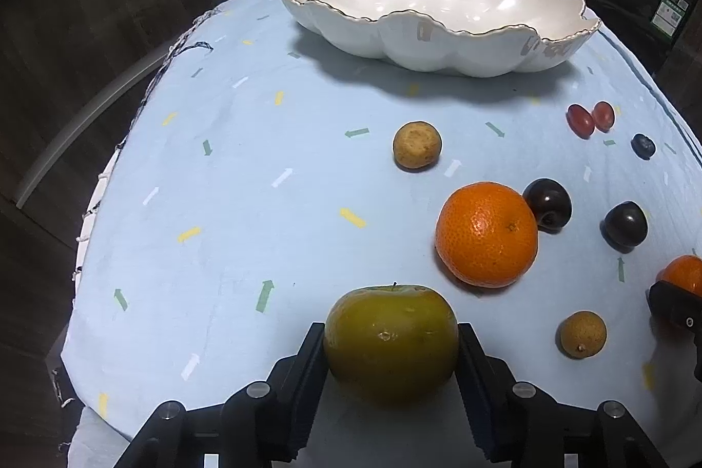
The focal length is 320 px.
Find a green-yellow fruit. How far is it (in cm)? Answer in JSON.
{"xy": [392, 343], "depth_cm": 9.2}
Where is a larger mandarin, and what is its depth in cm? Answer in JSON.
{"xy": [487, 235], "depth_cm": 11.9}
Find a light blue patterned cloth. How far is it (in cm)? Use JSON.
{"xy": [240, 210], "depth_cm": 16.0}
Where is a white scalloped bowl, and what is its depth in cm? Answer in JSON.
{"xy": [497, 51], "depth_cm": 15.5}
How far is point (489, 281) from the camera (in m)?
0.126
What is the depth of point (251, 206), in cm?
16.1
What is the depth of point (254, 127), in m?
0.186
